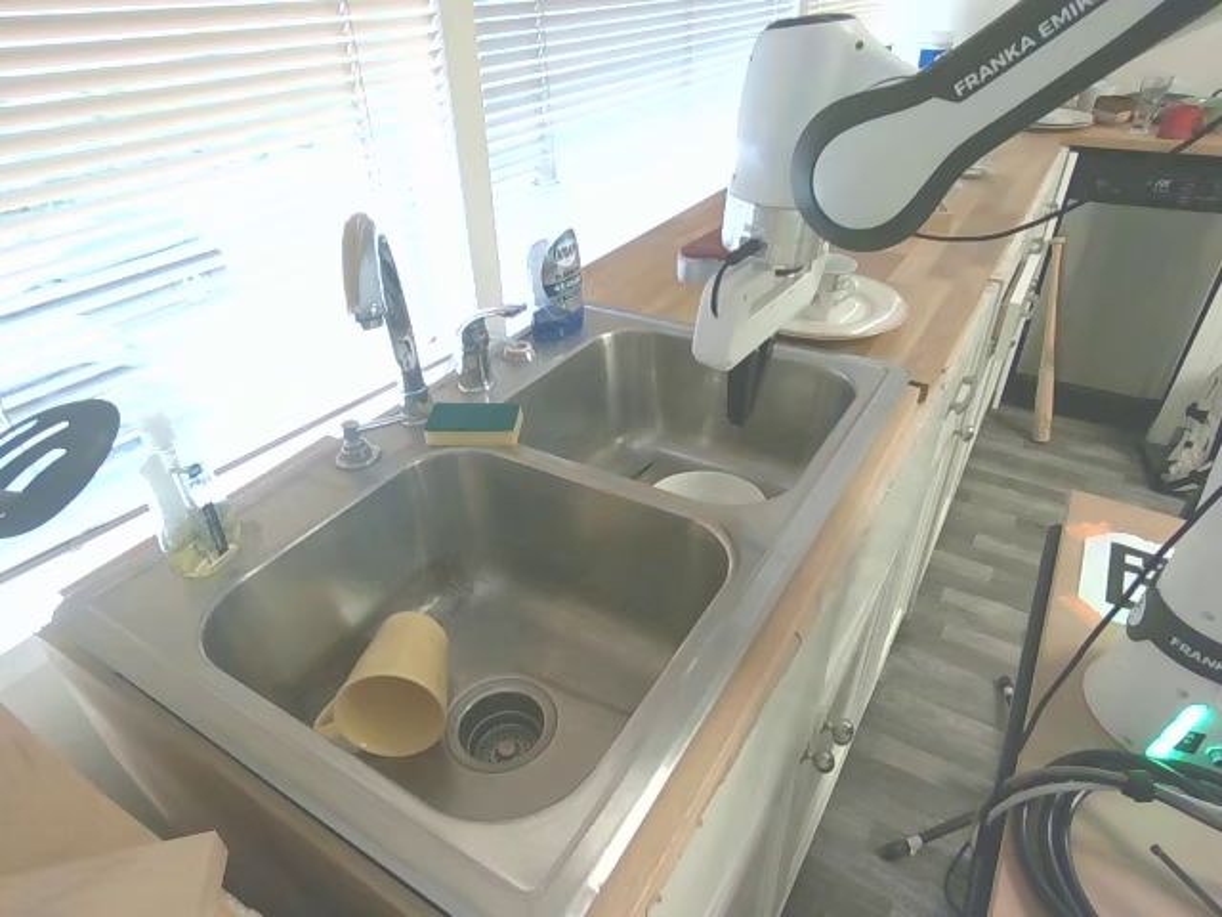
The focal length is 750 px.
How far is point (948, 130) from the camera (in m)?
0.450
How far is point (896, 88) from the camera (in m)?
0.457
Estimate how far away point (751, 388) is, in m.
0.719
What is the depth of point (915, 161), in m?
0.461
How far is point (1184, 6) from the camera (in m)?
0.391
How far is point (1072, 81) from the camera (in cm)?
42.0
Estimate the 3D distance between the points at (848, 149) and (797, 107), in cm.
10.6
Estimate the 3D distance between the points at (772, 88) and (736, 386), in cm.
26.3
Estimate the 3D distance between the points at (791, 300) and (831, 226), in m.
0.197
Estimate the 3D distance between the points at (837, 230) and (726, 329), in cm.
12.7
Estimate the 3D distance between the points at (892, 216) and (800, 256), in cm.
14.3
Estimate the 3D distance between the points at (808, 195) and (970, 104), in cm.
10.6
